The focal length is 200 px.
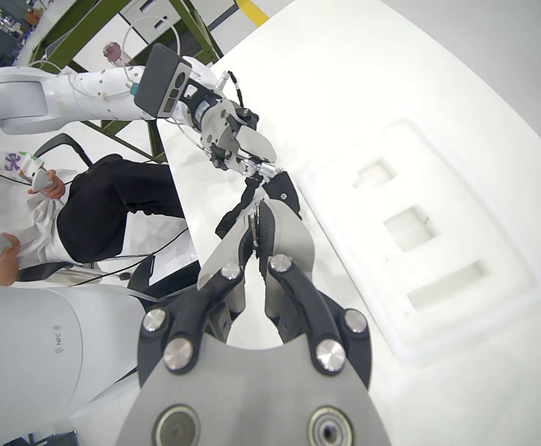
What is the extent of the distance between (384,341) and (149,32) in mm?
2246

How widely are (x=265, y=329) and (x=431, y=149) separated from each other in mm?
385

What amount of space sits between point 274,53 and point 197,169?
1.084 ft

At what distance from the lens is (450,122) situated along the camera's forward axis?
284 mm

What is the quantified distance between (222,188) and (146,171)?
0.333 metres

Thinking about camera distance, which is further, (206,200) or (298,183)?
(206,200)

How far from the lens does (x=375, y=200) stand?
285 mm

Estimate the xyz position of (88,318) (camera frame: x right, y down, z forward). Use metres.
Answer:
(-0.282, 0.166, 0.326)

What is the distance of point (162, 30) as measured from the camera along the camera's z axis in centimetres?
144.7

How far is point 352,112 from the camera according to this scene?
352mm

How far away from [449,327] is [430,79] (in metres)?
0.381

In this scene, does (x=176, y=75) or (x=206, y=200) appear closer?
(x=176, y=75)

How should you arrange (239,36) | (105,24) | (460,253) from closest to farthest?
(460,253) < (105,24) < (239,36)

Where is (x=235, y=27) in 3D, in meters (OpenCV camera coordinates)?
(-0.177, -1.515, 1.492)

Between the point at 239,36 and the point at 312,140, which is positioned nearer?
the point at 312,140

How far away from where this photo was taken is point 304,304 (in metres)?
0.075

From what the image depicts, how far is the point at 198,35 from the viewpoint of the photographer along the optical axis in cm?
73.5

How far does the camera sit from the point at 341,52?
38.2 centimetres

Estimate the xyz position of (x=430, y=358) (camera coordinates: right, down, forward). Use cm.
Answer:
(23.6, 19.1, 25.1)

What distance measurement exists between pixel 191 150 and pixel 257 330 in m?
0.438

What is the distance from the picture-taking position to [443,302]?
0.758 feet

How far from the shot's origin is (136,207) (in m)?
0.654

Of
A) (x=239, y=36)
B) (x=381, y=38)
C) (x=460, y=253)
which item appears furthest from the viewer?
(x=239, y=36)
